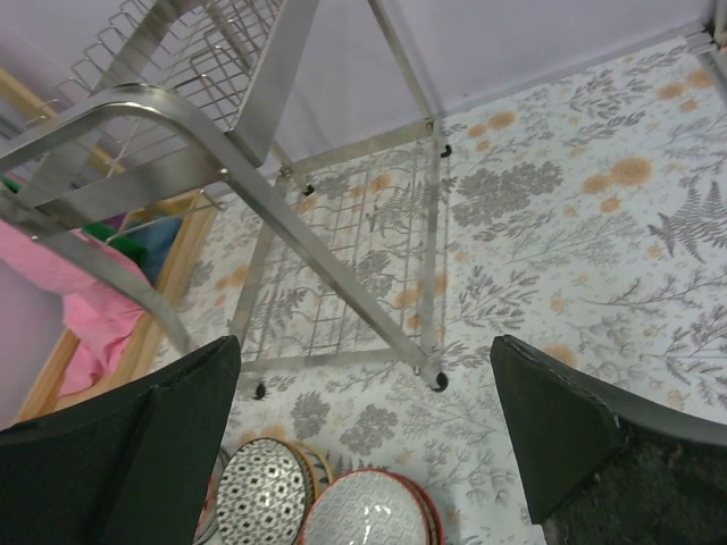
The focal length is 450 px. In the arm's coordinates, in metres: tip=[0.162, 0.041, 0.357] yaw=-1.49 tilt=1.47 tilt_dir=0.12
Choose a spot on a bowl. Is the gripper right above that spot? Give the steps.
Bowl: at (369, 508)
Where the gripper would land: (537, 487)
Gap right in the picture ≈ -0.136 m
Gap up in the picture ≈ -0.018 m
Picture right, in the arm's axes = (cos(yaw), sin(yaw)) = (cos(-1.49), sin(-1.49)) = (0.081, -0.997)
Picture up, in the arm's axes = (-sin(yaw), cos(yaw)) = (0.997, 0.081)
Move = gap right × picture right + gap up × picture up = -0.136 × (0.081, -0.997) + (-0.018) × (0.997, 0.081) = (-0.029, 0.134) m
Target = tip + move = (0.162, 0.041) + (-0.029, 0.134) = (0.133, 0.175) m
Distance to move = √((-0.029)² + 0.134²) = 0.137 m
Lined up (within 0.02 m)? 0.137 ≥ 0.02, so no
